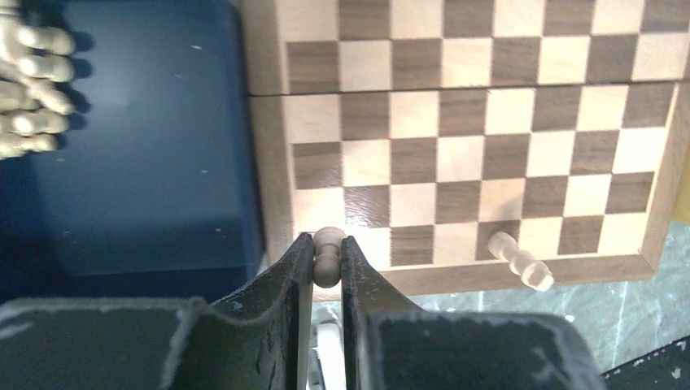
**Question:** Of the spot at [529, 211] and the spot at [237, 110], which has the smaller depth?
**Answer:** the spot at [237, 110]

**Question:** Find the depth of the spot at [172, 76].
**Answer:** 22.4 cm

**Question:** What is the Euclidean distance between the spot at [544, 45] and the spot at [529, 211]?
**Answer:** 10.6 cm

**Question:** What's the distance from my viewpoint to the spot at [495, 102]?
**Answer:** 21.8 cm

**Question:** The spot at [32, 179] — depth?
**Answer:** 23.7 cm

**Question:** Looking at this photo, what's the depth of the spot at [544, 45]?
**Answer:** 21.0 cm

